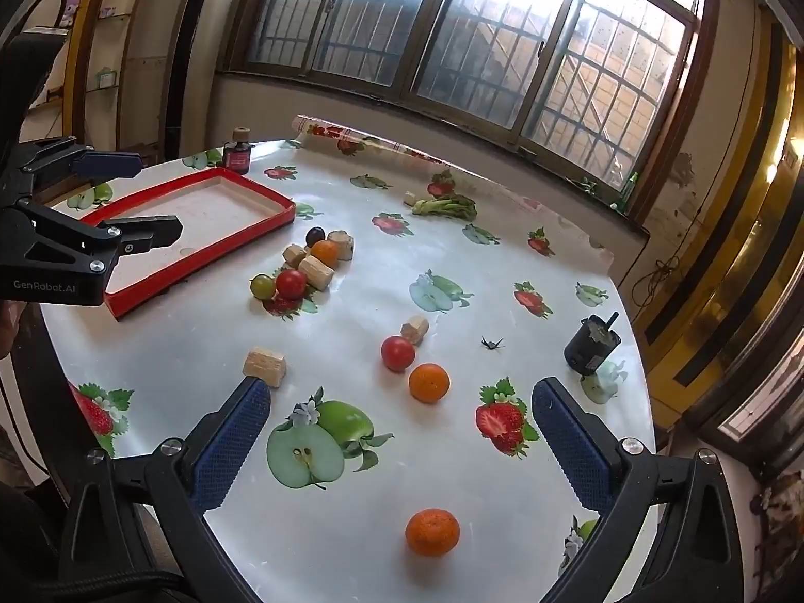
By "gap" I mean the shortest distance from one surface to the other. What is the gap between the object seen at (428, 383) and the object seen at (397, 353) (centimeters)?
1.3
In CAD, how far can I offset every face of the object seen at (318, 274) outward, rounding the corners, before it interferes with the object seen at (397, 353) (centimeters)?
9.9
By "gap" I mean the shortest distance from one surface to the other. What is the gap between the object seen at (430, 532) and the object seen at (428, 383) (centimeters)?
10.4
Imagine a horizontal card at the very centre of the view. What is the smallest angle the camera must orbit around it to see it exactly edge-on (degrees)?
38
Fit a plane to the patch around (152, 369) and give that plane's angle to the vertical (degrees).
90
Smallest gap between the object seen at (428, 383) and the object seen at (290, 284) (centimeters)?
14.2
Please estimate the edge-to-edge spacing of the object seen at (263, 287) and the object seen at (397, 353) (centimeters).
12.4
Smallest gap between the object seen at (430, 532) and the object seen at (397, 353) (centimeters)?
13.6
